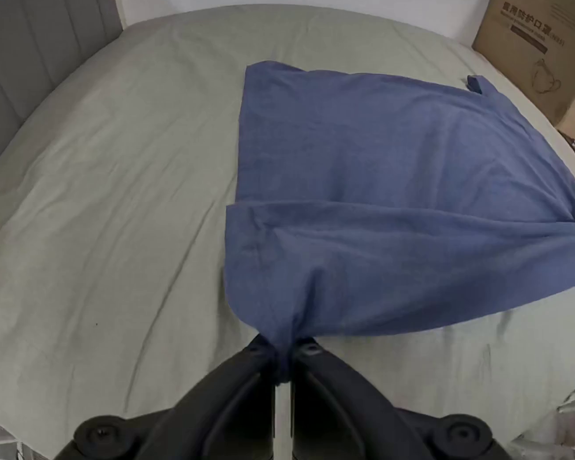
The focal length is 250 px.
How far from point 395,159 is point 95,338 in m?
0.31

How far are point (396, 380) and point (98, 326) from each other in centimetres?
22.2

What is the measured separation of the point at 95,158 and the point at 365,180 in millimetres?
303

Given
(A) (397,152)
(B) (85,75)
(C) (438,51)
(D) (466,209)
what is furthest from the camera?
(C) (438,51)

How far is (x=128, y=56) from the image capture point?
1.343 feet

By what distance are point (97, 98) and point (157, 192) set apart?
0.30 m

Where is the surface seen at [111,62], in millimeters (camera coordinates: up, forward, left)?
(392, 402, 407)

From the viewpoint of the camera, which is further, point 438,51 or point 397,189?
point 438,51

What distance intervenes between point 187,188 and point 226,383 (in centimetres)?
18.2

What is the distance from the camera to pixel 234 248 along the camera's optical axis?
18.4 cm

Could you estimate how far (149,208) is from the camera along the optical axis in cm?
20.1

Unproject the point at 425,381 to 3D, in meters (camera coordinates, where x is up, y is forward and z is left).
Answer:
(-0.108, 0.141, -0.100)

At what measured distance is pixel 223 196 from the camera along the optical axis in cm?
21.0

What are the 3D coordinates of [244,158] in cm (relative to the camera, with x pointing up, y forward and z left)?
(6.9, 23.2, 4.1)

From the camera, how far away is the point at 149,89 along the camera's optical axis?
310mm

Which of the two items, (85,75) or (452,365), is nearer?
(452,365)

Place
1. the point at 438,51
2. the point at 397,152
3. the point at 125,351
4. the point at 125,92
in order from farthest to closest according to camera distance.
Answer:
the point at 438,51, the point at 125,92, the point at 397,152, the point at 125,351

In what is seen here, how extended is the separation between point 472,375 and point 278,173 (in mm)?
241

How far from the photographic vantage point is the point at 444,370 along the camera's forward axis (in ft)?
0.47

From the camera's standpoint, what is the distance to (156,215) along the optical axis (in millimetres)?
197

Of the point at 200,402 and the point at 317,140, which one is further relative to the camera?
the point at 317,140

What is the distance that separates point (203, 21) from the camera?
53.3 cm

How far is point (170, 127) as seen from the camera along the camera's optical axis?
10.17 inches
